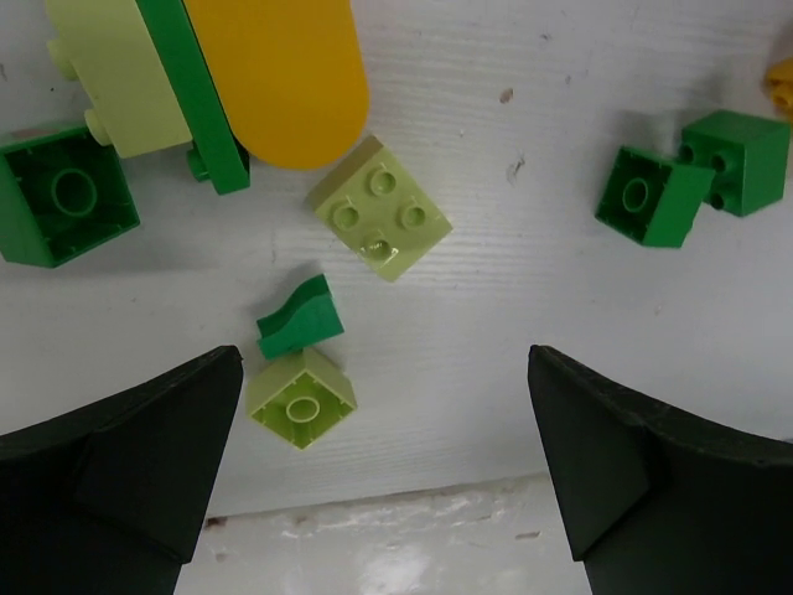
> Would advancing the gripper 8 cm along its pointing direction carry the fingertips beyond the point level with the pale yellow-green lego near (103, 50)? (Y/N)
Y.
> If the dark green curved lego near (306, 321) stays put, does the gripper need to shift left to align with it? (Y/N)
Y.
> Based on this photo, does the end effector appear right of the pale yellow-green lego near (103, 50)? (Y/N)
Y.
